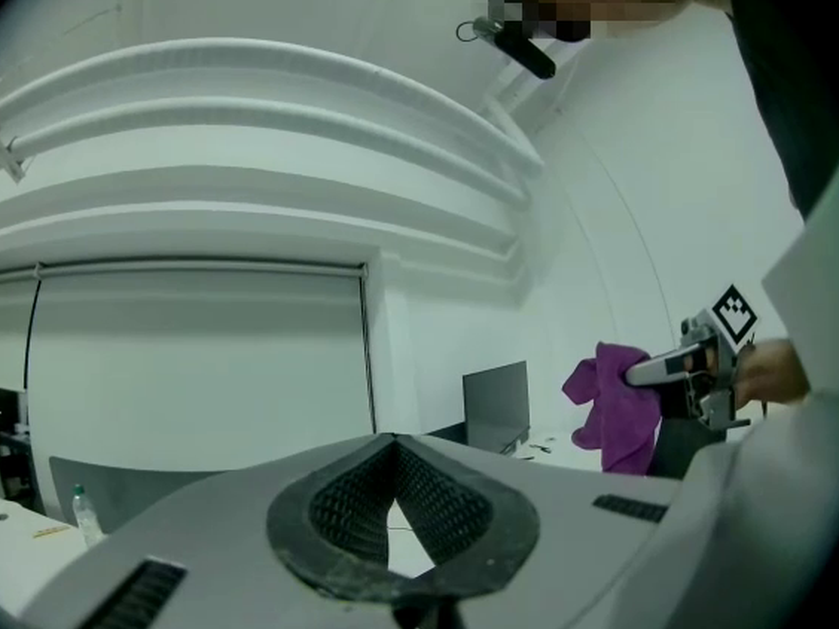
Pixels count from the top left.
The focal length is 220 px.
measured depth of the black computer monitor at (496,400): 0.795 m.
